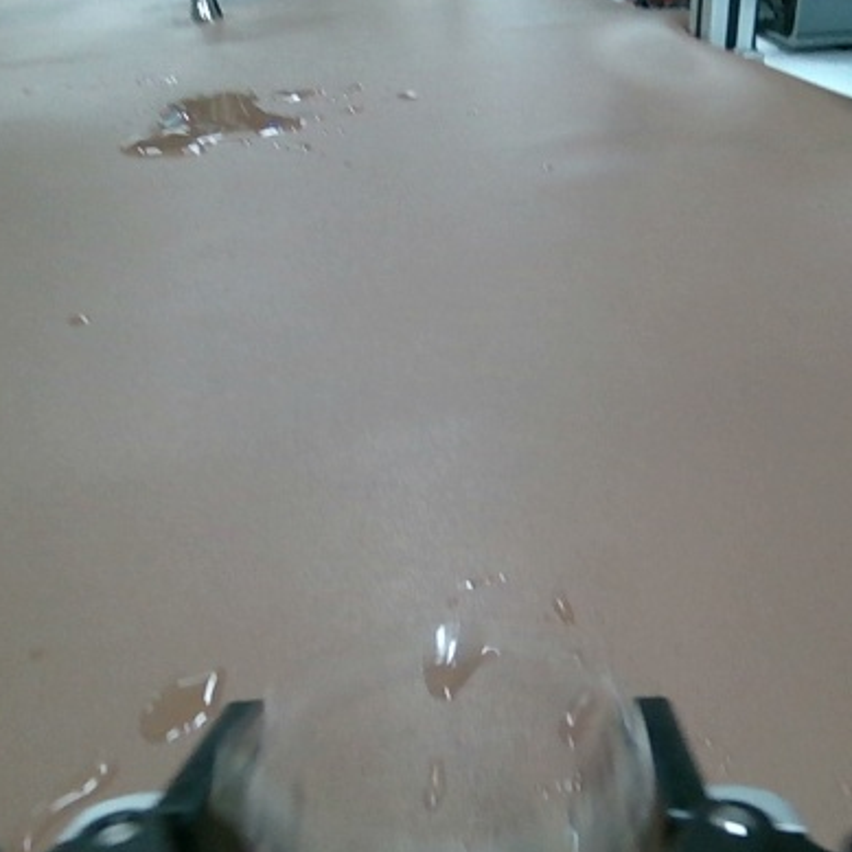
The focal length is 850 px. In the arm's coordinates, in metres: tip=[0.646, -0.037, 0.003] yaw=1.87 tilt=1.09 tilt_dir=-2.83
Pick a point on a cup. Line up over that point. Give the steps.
Cup: at (439, 776)
Going straight down, the gripper lands at: (457, 774)
Gap right in the picture: about -0.003 m
Gap up in the picture: about 0.000 m
Picture right, in the arm's axes = (cos(yaw), sin(yaw)) = (cos(1.87), sin(1.87)) = (-0.295, 0.956)
Picture up, in the arm's axes = (-sin(yaw), cos(yaw)) = (-0.956, -0.295)
Move = gap right * picture right + gap up * picture up = -0.003 * (-0.295, 0.956) + 0.000 * (-0.956, -0.295) = (0.001, -0.003) m
Target = tip + move = (0.646, -0.037) + (0.001, -0.003) = (0.647, -0.040) m
Length of the move = sqrt(0.001^2 + (-0.003)^2) = 0.003 m
Lined up before moving (within 0.02 m)? 0.003 < 0.02, so yes
